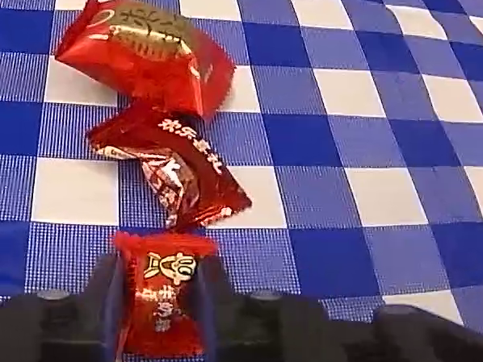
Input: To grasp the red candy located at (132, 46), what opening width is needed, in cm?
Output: approx. 3.5 cm
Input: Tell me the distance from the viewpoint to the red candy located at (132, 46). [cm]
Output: approx. 21.0 cm
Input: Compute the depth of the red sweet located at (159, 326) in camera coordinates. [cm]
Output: approx. 14.7 cm
